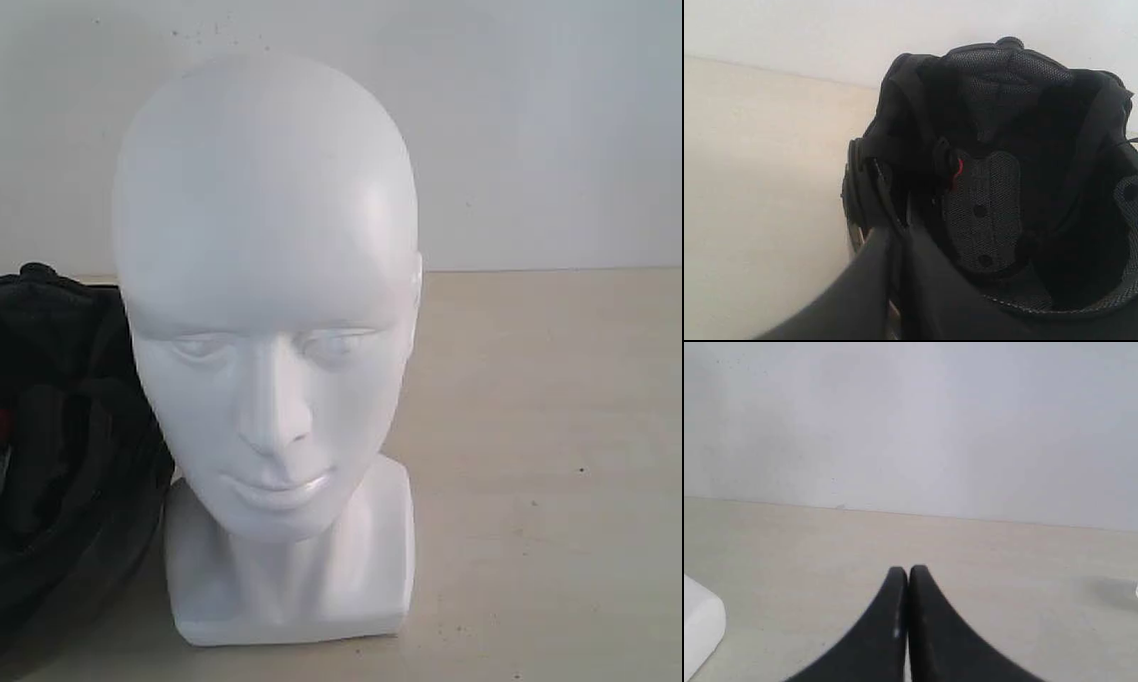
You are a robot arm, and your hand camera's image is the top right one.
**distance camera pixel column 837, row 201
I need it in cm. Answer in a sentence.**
The range from the camera to pixel column 837, row 201 is 42.8 centimeters.

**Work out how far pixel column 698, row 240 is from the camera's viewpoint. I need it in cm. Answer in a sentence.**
Along the camera's viewing axis, pixel column 698, row 240 is 35.6 centimeters out.

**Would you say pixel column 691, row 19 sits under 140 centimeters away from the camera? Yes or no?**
yes

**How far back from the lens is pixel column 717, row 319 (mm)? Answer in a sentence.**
The camera is separated from pixel column 717, row 319 by 299 millimeters.

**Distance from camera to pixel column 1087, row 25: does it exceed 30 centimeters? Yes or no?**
yes

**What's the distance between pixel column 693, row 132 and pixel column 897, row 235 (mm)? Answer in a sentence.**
From pixel column 693, row 132 to pixel column 897, row 235 it is 464 millimeters.

